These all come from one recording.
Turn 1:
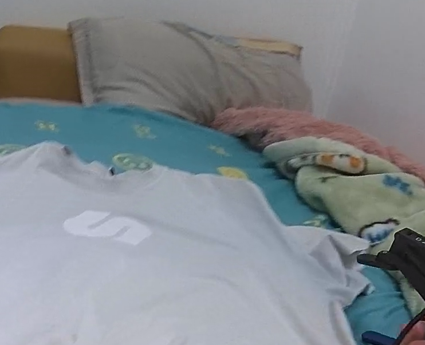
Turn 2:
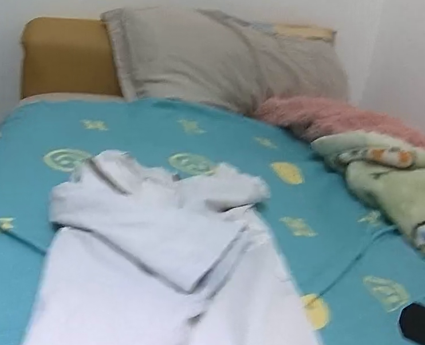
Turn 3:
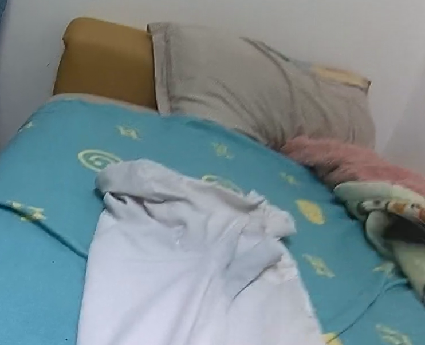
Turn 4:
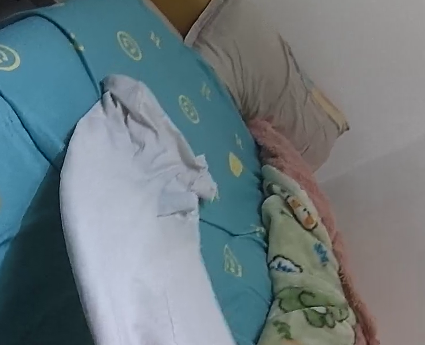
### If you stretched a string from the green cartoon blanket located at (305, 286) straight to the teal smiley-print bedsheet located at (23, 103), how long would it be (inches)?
Just about 27.5 inches.

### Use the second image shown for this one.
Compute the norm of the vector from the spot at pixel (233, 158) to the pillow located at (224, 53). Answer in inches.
approx 15.4 inches

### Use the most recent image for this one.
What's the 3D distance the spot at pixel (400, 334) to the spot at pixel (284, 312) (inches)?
They're about 18.3 inches apart.

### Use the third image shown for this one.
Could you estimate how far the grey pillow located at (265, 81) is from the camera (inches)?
Somewhere near 42.6 inches.

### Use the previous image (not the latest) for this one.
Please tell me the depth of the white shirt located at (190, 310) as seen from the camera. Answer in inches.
I'd say 14.1 inches.

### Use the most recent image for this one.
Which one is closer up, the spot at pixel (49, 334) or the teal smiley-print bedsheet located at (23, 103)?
The nearer one is the spot at pixel (49, 334).

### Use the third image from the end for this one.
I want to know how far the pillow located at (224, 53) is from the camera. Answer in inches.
Maybe 41.8 inches.

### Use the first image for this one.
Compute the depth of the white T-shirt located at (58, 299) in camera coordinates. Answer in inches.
The depth is 12.8 inches.

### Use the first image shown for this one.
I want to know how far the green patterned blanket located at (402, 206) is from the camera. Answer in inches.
Around 27.9 inches.

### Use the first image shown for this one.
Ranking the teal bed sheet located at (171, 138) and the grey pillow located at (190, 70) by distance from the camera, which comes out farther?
Farther: the grey pillow

